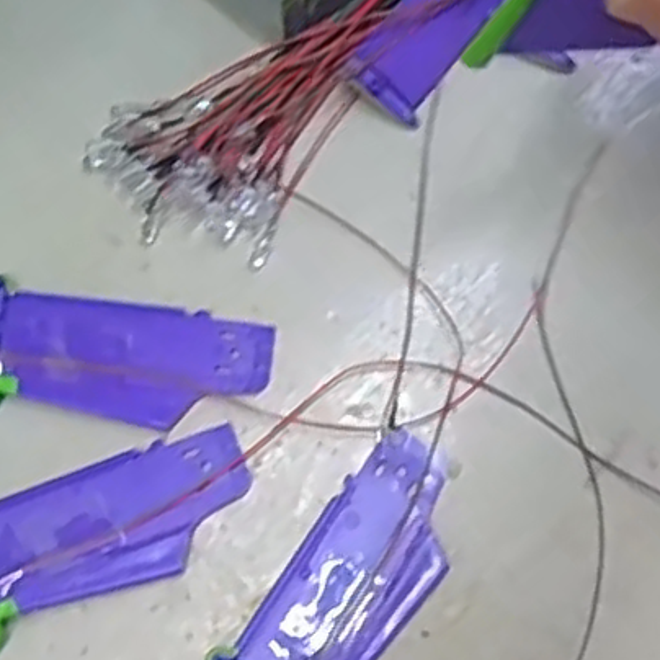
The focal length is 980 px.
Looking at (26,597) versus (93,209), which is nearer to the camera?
(26,597)

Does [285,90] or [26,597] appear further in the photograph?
[285,90]

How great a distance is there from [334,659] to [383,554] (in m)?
0.033

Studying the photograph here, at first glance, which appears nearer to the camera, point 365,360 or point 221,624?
point 221,624

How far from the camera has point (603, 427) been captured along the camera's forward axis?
0.979ft

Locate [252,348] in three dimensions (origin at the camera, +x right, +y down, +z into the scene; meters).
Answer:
(-0.024, 0.006, 0.302)

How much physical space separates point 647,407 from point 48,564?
0.186 meters

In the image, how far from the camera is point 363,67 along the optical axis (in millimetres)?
327

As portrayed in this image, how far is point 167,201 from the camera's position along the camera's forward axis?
313 millimetres

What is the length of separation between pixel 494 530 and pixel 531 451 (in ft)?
0.088

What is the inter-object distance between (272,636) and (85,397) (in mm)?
90

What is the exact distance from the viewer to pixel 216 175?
0.314 m

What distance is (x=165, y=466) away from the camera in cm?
28.8

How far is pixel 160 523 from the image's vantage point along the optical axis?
0.281m

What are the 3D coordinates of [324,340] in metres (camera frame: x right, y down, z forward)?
(-0.002, 0.003, 0.305)

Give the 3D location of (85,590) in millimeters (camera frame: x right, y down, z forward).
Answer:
(-70, 75, 275)

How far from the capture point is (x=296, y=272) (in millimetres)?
312

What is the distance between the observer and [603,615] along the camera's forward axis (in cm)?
28.0

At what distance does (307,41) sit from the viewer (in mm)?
326

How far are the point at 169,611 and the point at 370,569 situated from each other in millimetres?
59

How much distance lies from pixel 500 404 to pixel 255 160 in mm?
109
